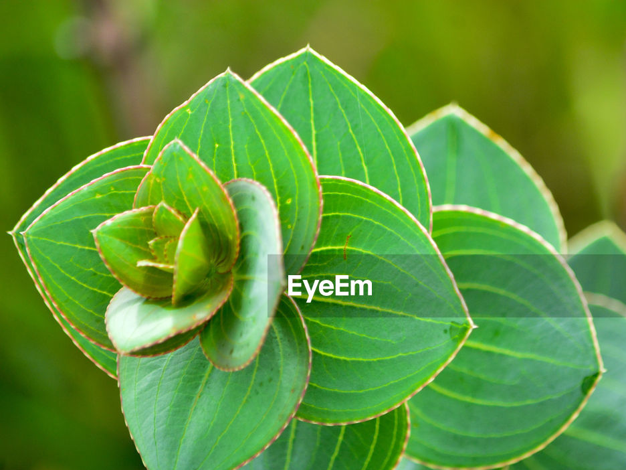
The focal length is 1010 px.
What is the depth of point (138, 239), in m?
0.148
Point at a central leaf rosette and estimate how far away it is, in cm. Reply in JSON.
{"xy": [173, 255], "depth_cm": 15.0}
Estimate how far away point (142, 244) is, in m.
0.148
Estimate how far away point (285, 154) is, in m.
0.142
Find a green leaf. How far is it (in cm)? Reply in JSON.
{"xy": [505, 347], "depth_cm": 16.7}
